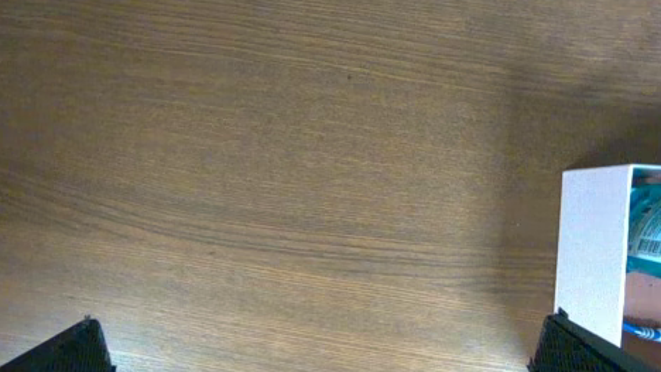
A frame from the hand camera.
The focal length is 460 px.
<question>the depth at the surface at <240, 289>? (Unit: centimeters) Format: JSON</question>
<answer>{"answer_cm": 39.8}</answer>
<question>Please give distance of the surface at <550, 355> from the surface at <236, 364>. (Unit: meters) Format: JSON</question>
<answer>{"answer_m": 0.352}</answer>
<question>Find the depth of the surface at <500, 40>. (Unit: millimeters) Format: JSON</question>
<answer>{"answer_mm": 394}</answer>
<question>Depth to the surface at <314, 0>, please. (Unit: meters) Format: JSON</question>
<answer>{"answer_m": 0.401}</answer>
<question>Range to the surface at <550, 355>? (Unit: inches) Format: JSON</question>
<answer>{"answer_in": 3.6}</answer>
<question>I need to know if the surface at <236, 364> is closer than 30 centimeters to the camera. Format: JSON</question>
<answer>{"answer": false}</answer>
